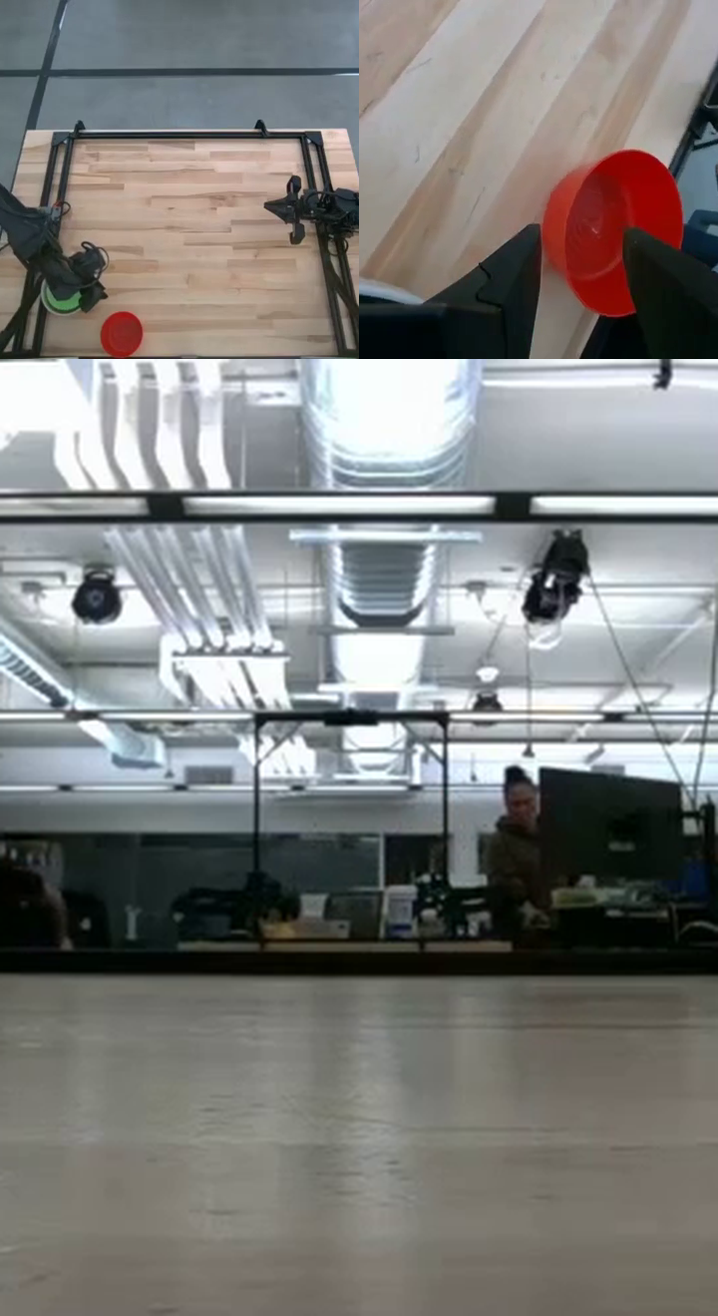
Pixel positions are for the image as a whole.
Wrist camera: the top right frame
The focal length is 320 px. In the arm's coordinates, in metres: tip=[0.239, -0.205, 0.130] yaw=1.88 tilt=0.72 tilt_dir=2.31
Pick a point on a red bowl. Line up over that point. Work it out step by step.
Red bowl: pixel (615, 229)
Going straight down, the gripper lands at: (450, 203)
Offset right in the image ≈ 0.143 m
Offset up in the image ≈ -0.035 m
Image right, in the arm's axes = (cos(yaw), sin(yaw)) = (cos(1.88), sin(1.88)) = (-0.304, 0.953)
Image up, in the arm's axes = (-sin(yaw), cos(yaw)) = (-0.953, -0.304)
Move = offset right × image right + offset up × image up = 0.143 × (-0.304, 0.953) + (-0.035) × (-0.953, -0.304) = (-0.010, 0.147) m
Goal = tip + move = (0.239, -0.205) + (-0.010, 0.147) = (0.229, -0.058) m
Length of the move = √((-0.010)² + 0.147²) = 0.147 m
Already lined up (within 0.02 m)? 0.147 ≥ 0.02, so no
